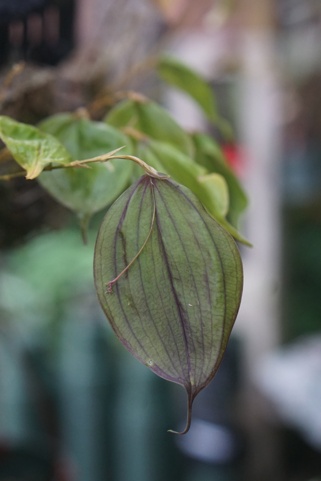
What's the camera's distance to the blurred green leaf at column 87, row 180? 18.4 cm, roughly.
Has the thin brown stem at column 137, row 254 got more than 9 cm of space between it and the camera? Yes.
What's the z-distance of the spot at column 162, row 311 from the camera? About 14.0 cm from the camera.
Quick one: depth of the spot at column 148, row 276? It's about 14.1 cm away.
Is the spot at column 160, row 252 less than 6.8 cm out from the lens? No.
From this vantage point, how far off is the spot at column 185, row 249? Depth: 14.1 cm.
